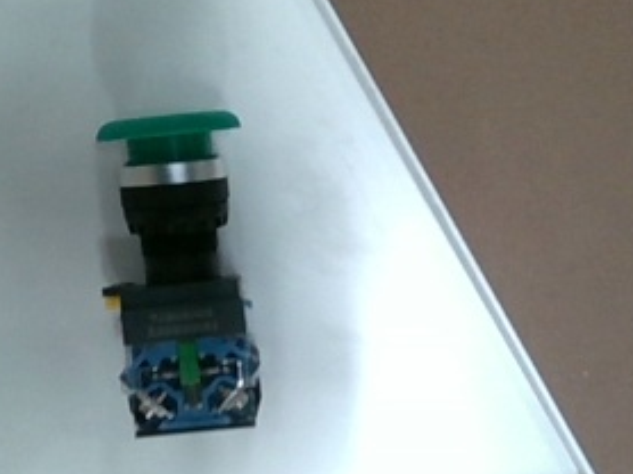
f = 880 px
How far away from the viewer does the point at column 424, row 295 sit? In camera coordinates, the point at column 424, row 295 has a depth of 25.6 cm.
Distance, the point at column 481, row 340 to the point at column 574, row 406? From the point at column 481, row 340 to the point at column 574, row 406 it is 9.9 cm.
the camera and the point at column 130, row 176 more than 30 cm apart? no
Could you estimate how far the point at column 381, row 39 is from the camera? In camera coordinates, the point at column 381, row 39 has a depth of 33.0 cm.
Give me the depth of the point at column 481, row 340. Along the camera's viewing axis, the point at column 481, row 340 is 25.7 cm out.
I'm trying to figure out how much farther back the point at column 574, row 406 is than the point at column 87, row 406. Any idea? The extra depth of the point at column 574, row 406 over the point at column 87, row 406 is 8.7 cm.
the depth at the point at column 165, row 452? The range from the camera to the point at column 165, row 452 is 25.2 cm.
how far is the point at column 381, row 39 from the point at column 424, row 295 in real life The distance of the point at column 424, row 295 from the point at column 381, row 39 is about 11.6 cm.
